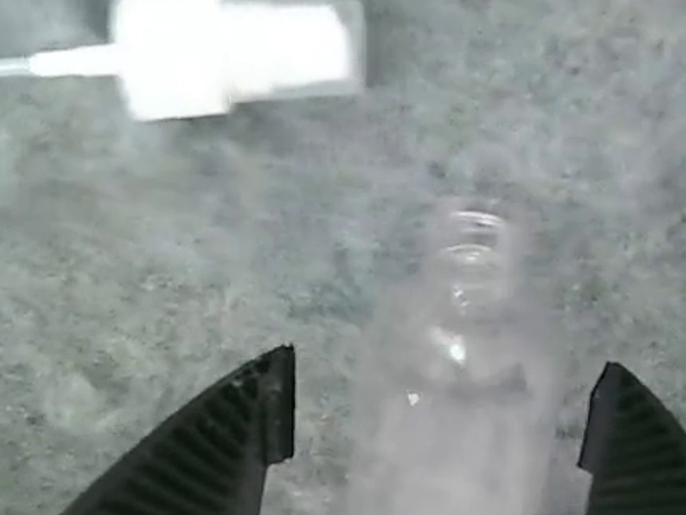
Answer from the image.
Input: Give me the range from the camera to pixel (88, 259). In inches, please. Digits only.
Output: 6.5
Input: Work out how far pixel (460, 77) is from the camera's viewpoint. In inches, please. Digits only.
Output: 5.8
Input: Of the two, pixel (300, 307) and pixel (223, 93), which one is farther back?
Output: pixel (300, 307)
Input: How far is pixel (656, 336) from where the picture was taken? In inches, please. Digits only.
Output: 6.6
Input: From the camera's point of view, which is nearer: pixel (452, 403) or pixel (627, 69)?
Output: pixel (627, 69)
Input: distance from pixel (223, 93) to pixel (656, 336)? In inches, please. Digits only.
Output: 4.4
